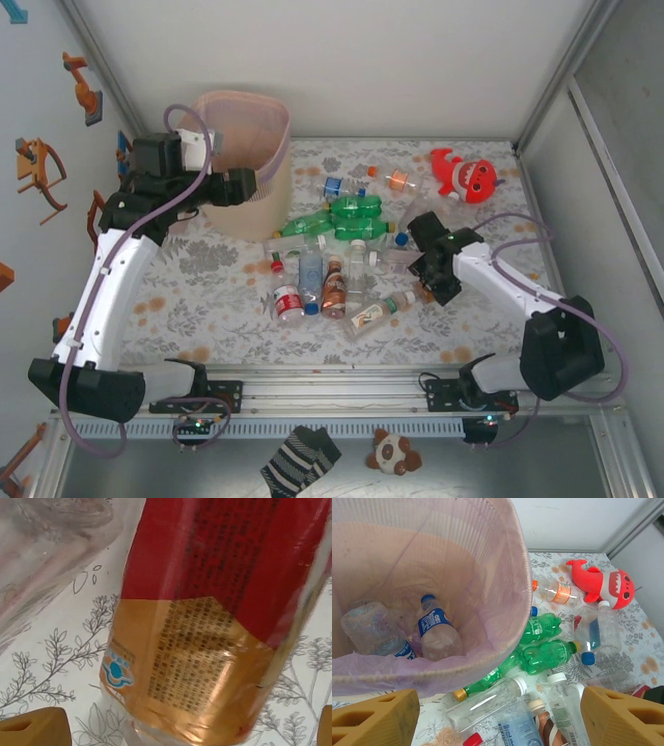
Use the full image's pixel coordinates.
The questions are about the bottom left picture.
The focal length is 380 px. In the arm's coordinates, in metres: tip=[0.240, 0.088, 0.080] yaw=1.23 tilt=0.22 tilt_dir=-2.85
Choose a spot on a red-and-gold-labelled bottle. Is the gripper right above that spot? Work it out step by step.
Red-and-gold-labelled bottle: pixel (220, 573)
Going straight down, the gripper lands at: (200, 700)
Offset right in the picture ≈ 0.006 m
Offset up in the picture ≈ 0.037 m
Picture right, in the arm's axes = (cos(yaw), sin(yaw)) = (cos(1.23), sin(1.23)) = (0.334, 0.942)
Picture up, in the arm's axes = (-sin(yaw), cos(yaw)) = (-0.942, 0.334)
Move = offset right * picture right + offset up * picture up = 0.006 * (0.334, 0.942) + 0.037 * (-0.942, 0.334) = (-0.033, 0.018) m
Goal = tip + move = (0.240, 0.088) + (-0.033, 0.018) = (0.207, 0.106) m
Distance to move = sqrt((-0.033)^2 + 0.018^2) = 0.038 m
Lined up (within 0.02 m)? 0.038 >= 0.02, so no
